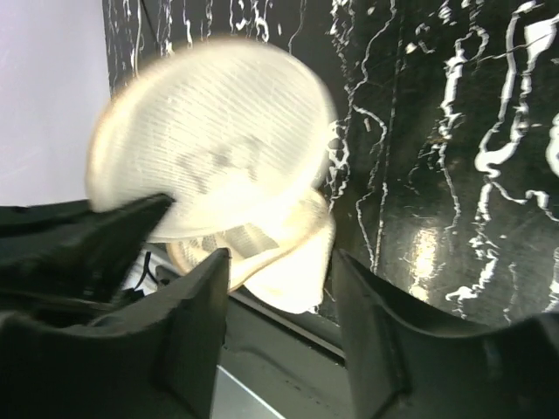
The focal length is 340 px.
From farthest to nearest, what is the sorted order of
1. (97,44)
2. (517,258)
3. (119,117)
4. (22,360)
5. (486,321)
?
(97,44)
(486,321)
(517,258)
(119,117)
(22,360)

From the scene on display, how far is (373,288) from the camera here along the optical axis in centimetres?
9.8

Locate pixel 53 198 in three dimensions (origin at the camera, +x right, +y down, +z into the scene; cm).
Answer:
(-44.4, -2.8, 65.5)

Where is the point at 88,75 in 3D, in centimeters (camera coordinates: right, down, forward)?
(-37.1, -26.3, 64.6)

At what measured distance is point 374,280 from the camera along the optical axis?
105mm

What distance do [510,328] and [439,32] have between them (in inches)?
10.24

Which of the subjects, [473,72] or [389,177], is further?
[389,177]

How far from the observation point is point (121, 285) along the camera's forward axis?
0.224 metres

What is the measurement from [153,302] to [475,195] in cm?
23.1

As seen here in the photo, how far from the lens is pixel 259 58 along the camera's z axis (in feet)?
0.558

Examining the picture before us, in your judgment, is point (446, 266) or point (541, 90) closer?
point (541, 90)

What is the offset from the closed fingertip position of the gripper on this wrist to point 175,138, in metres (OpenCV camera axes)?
(-0.058, -0.061, 0.039)

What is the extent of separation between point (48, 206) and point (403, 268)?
0.261 meters

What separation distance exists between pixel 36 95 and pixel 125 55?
17.9cm

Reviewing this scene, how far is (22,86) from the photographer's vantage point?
1.918 ft

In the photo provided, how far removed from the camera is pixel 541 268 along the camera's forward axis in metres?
0.220

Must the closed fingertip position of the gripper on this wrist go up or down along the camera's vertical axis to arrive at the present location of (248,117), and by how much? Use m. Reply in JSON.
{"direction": "up", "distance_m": 0.073}

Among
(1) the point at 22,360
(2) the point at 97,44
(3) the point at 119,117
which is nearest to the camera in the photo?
(1) the point at 22,360

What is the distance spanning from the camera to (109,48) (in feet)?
2.050

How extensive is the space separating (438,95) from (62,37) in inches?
26.24

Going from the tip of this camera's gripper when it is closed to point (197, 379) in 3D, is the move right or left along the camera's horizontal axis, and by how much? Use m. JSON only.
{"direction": "left", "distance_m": 0.021}

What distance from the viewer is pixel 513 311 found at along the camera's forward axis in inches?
9.29

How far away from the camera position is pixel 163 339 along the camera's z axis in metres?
0.067

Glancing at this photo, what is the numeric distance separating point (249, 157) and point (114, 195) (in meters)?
0.082

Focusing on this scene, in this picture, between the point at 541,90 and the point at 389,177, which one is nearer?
the point at 541,90

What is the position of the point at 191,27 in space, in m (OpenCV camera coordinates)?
(-0.119, -0.241, 0.440)

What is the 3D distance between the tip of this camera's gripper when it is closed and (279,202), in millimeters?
112
